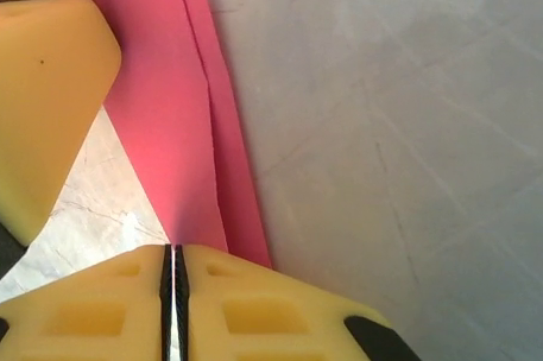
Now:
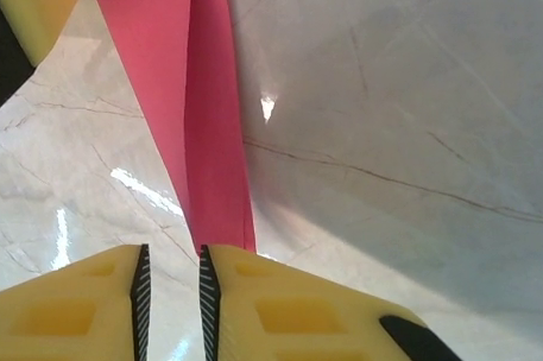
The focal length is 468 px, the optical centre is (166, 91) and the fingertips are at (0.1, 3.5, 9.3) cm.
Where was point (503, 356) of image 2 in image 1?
out of view
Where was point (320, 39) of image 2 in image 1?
[358, 216]
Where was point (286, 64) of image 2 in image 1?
[320, 232]
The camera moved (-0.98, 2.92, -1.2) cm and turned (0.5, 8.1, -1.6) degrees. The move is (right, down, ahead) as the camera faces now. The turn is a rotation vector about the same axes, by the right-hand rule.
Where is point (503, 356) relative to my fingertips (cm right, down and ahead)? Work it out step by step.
In image 1: out of view, so can't triangulate
Estimated depth ≈ 8.4 cm
Right of the camera = (x - centre x) · depth / focal length = (503 - 166) · 8.4 / 468 = 6.0 cm
Down from the camera = (y - centre y) · depth / focal length = (356 - 91) · 8.4 / 468 = 4.8 cm
From the fingertips = (right, down, depth) - fingertips = (6.0, 4.8, 8.4) - (0.1, 3.5, 9.3) = (5.9, 1.3, -0.9) cm
Between the fingers? no
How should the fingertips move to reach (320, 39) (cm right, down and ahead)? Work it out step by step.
In image 1: (358, 216)
Lens distortion: small
With the camera's turn undone = (358, 216) rotated by (-0.5, -8.1, 1.6) degrees = (281, 219)
Disparity in y = 219 - 39 = 180 px
Pixels from centre = 219 - 91 = 128 px
Depth = (focal length · move down - pixels from centre · move ahead) / disparity = (468 · 2.92 - 128 · (-1.2)) / 180 = (1366.56 - (-153.6)) / 180 = 1520.16 / 180 = 8.4 cm
Right of the camera = (x - centre x) · depth / focal length = (320 - 166) · 8.4 / 468 = 2.8 cm
Down from the camera = (y - centre y) · depth / focal length = (39 - 91) · 8.4 / 468 = -0.9 cm
From the fingertips = (right, down, depth) - fingertips = (2.8, -0.9, 8.4) - (0.1, 3.5, 9.3) = (2.7, -4.4, -0.9) cm
Between the fingers? no
